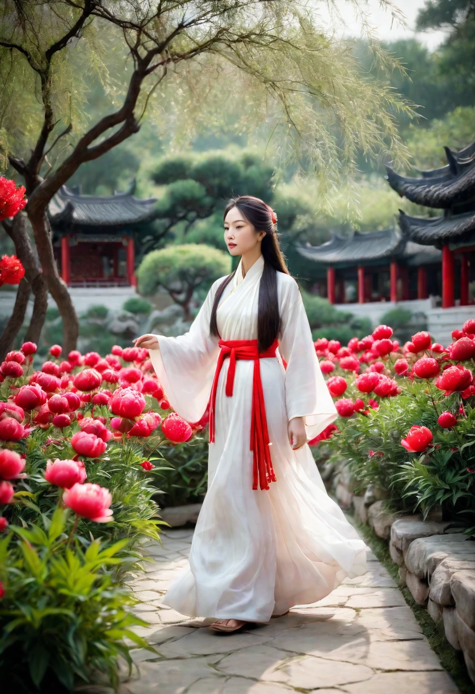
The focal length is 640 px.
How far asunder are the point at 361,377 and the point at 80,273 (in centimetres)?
1714

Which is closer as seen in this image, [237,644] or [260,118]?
[237,644]

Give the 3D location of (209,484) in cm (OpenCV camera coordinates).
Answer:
(-13, 64, 298)

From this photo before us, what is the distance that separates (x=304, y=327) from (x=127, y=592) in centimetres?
150

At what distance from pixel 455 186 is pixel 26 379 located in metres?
6.81

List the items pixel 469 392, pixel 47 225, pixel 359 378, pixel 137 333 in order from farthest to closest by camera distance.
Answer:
pixel 137 333, pixel 47 225, pixel 359 378, pixel 469 392

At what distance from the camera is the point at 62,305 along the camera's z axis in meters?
6.28

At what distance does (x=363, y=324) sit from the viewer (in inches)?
720

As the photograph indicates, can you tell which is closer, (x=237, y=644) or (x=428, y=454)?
(x=237, y=644)

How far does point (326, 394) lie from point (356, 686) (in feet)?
4.08

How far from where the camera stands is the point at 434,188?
9.61 meters

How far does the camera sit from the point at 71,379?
4.48 metres

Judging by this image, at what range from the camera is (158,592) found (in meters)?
3.34

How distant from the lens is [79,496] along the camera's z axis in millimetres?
1868

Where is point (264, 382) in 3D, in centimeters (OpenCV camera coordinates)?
(12, 16, 299)

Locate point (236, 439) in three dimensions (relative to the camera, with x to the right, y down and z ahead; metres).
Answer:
(-0.01, 0.42, 2.91)

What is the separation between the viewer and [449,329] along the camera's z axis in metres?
11.0

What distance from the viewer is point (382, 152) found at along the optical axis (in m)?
4.95

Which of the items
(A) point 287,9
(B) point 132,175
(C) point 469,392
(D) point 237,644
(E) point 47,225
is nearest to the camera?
(D) point 237,644

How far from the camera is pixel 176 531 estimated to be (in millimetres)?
4641

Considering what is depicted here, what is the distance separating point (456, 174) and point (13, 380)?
281 inches

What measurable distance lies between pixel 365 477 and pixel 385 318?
45.3 ft

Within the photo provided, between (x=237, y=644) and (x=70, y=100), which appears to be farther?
(x=70, y=100)
